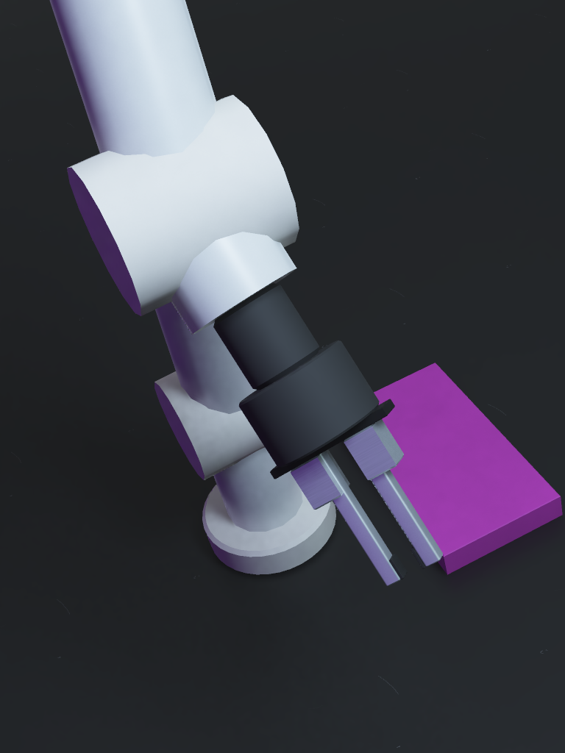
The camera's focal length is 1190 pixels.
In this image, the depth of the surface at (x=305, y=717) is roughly 102 centimetres.
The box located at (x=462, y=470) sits 116 centimetres from the camera.
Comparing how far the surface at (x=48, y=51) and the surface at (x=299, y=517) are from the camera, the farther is the surface at (x=48, y=51).
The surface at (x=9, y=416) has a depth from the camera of 142 centimetres.
